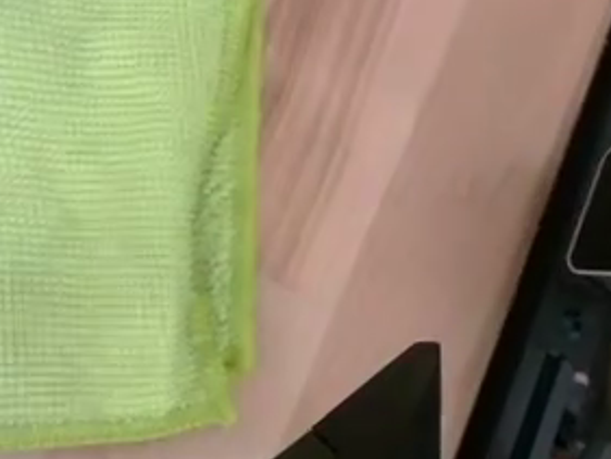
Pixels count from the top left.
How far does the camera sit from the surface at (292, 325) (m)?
About 0.179 m

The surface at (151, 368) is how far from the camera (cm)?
About 16.8 cm

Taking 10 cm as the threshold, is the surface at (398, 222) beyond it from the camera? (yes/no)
Yes

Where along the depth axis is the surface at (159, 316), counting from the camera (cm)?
About 17.0 cm

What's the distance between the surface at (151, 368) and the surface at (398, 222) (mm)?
About 71 mm

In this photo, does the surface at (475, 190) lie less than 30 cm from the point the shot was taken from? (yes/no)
Yes

